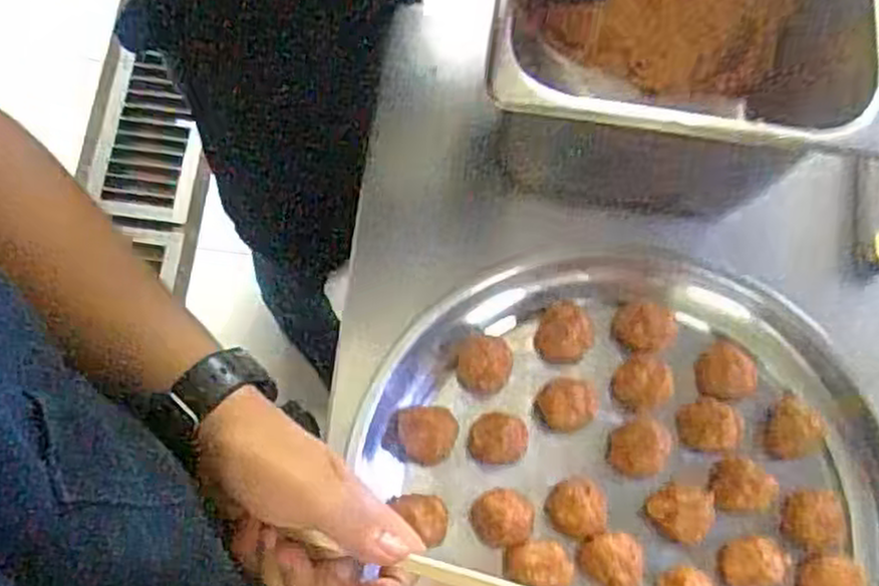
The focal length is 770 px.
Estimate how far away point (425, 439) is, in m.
0.544
